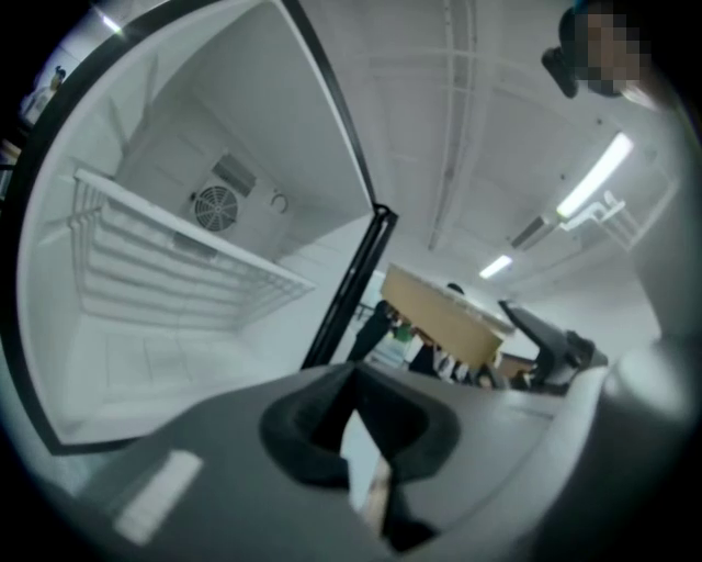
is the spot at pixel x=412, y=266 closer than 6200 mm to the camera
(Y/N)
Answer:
Y
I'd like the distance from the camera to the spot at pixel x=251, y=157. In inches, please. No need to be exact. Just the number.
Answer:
9
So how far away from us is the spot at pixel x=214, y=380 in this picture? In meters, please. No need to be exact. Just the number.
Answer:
0.19
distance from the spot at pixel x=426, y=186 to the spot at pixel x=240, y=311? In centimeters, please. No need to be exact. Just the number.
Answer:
318
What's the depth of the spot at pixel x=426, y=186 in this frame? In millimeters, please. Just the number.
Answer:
2495
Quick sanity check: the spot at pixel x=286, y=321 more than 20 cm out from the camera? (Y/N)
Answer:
Y
